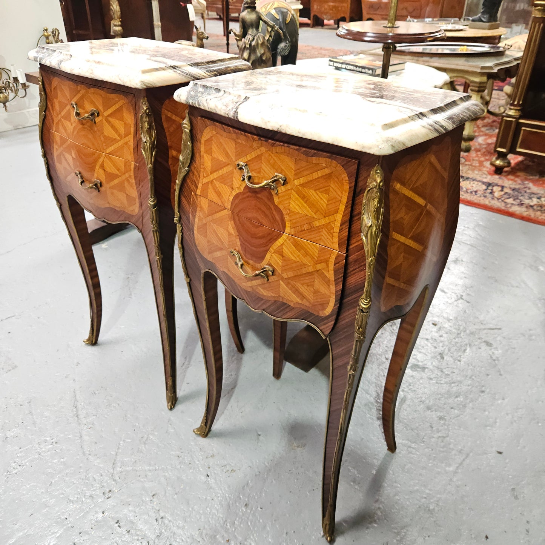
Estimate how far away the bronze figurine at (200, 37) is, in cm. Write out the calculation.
Edges: (196, 25), (197, 47)
Real size ≈ 7.1 cm
Size in the image = √((197 - 196)² + (47 - 25)²) = 22 px
Focal length ≈ 470 px
Distance from the camera = focal length × real size / size in the image = 470 × 7.1 / 22 = 151.7 cm
